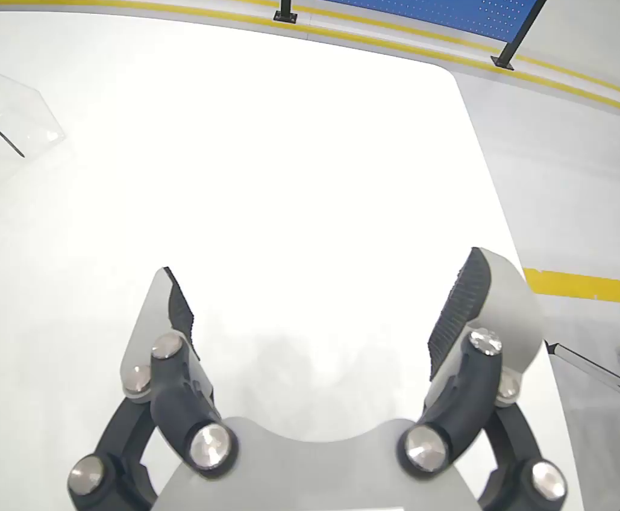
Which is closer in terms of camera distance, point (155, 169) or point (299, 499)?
point (299, 499)

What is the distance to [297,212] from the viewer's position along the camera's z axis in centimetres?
24.1

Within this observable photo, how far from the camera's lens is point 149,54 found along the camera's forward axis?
331 mm

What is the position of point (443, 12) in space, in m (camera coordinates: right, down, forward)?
(0.801, -1.469, 1.554)

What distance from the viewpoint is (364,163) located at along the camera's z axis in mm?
276

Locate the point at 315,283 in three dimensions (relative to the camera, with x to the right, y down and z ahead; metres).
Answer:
(0.003, 0.021, 0.211)

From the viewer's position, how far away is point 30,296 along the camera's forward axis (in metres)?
0.193

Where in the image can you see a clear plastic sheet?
[29, 113]

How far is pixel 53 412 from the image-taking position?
164 mm

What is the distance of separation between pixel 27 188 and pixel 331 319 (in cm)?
26.3

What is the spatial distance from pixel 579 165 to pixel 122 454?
2.052 meters

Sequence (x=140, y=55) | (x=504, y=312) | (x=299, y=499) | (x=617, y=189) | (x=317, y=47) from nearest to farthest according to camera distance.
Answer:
(x=299, y=499) → (x=504, y=312) → (x=140, y=55) → (x=317, y=47) → (x=617, y=189)

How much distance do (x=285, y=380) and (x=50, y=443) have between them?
0.125m

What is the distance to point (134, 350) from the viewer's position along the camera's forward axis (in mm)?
87

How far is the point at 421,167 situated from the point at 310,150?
112 mm

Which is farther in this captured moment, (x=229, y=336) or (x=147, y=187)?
(x=147, y=187)

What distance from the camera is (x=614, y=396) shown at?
89.8 centimetres

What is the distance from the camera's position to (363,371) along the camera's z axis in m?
0.184
